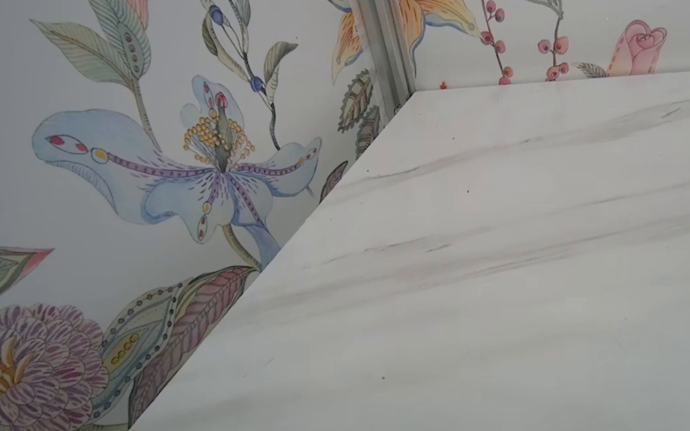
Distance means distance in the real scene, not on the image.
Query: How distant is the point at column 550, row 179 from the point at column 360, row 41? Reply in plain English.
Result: In the real scene, the point at column 360, row 41 and the point at column 550, row 179 are separated by 30.7 cm, point to point.
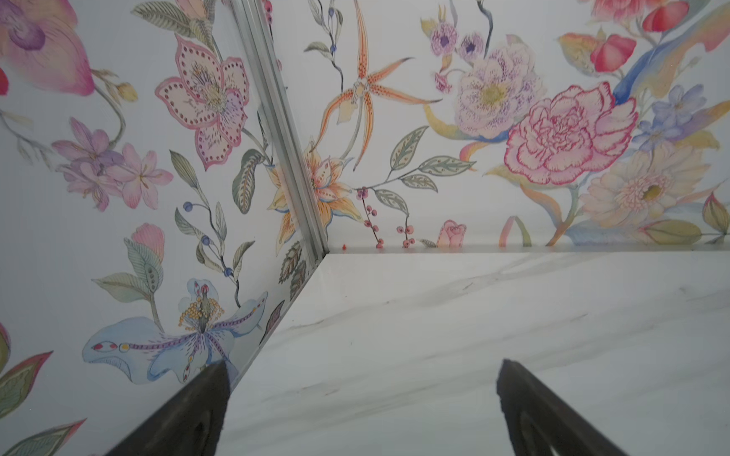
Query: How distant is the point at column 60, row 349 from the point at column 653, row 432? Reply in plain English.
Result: In the real scene, the point at column 653, row 432 and the point at column 60, row 349 are separated by 49.7 cm, point to point.
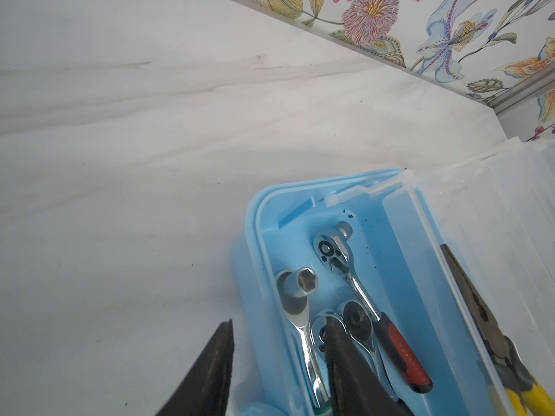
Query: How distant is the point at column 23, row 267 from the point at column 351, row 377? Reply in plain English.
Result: In the real scene, the point at column 351, row 377 and the point at column 23, row 267 are separated by 17.8 cm, point to point.
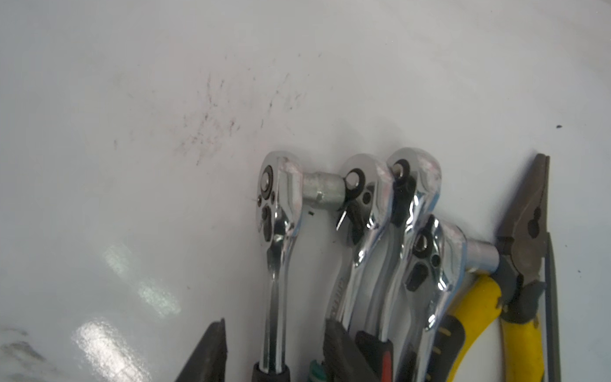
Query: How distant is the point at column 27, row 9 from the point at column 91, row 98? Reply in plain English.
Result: In the real scene, the point at column 91, row 98 and the point at column 27, row 9 are separated by 5.3 cm, point to point.
